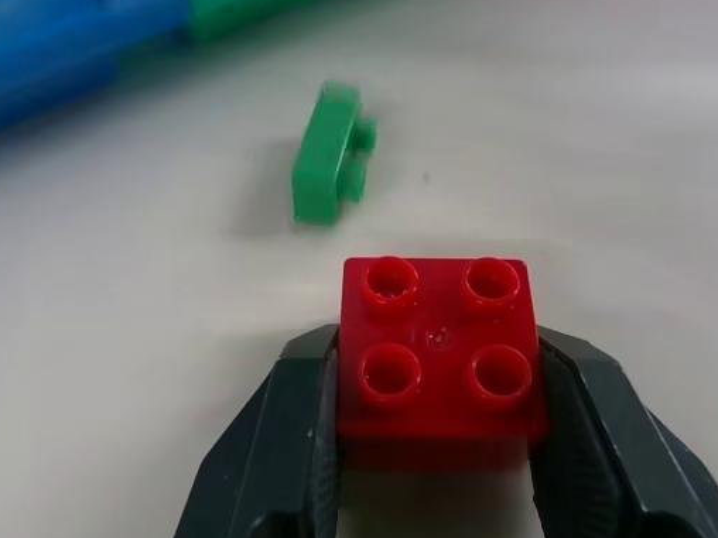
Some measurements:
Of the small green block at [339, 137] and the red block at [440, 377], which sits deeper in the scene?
small green block
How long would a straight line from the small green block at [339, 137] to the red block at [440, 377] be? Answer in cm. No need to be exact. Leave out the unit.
7
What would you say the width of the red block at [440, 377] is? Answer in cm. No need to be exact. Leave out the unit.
3
